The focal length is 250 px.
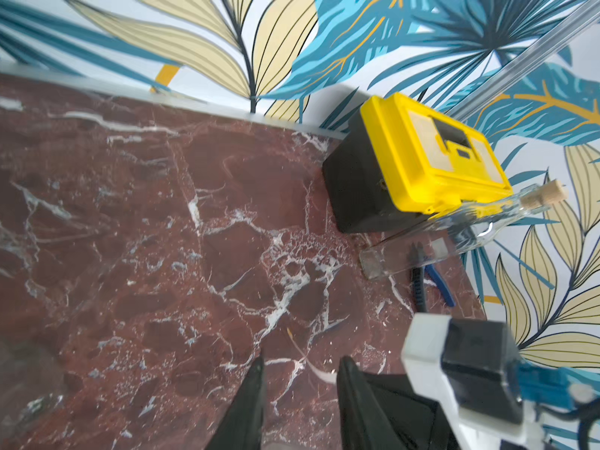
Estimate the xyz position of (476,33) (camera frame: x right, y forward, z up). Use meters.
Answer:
(0.338, 0.478, 0.343)

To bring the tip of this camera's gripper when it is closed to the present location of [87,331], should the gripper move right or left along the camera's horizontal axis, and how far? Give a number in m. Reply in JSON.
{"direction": "left", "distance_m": 0.198}

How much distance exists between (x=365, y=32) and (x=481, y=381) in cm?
46.5

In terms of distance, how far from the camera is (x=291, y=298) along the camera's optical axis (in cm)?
35.9

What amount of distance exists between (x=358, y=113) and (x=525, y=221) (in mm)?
503

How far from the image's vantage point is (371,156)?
1.230ft

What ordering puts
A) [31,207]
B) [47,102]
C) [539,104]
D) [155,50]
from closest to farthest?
[31,207] < [47,102] < [155,50] < [539,104]

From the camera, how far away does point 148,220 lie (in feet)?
0.97

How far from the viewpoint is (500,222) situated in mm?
305

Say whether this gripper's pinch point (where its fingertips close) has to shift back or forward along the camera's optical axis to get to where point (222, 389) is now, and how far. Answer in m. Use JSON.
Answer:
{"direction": "forward", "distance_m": 0.179}

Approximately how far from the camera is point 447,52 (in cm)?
49.7

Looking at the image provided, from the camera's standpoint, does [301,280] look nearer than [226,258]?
No

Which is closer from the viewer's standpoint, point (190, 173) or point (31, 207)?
point (31, 207)

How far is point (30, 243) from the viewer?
0.777 feet

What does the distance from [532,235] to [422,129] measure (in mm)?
438

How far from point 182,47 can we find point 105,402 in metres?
0.39

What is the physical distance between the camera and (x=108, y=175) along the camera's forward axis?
0.29 metres

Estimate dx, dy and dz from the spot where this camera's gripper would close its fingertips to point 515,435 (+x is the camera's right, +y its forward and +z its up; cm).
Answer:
(9.4, 1.5, -3.7)

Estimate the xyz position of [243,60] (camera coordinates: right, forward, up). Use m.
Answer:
(-0.086, 0.386, 0.236)

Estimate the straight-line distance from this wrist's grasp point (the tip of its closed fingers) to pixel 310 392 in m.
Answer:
0.27

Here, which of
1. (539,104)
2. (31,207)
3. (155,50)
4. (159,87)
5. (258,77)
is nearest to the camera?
(31,207)

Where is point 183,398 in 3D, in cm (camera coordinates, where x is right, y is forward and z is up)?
(-11.7, 25.4, -16.2)

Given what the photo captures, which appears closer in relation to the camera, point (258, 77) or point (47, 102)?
point (47, 102)

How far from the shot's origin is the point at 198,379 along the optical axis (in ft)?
0.87

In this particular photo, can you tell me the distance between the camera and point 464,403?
0.397 feet

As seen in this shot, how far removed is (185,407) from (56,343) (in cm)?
12.7

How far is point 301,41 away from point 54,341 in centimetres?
45.3
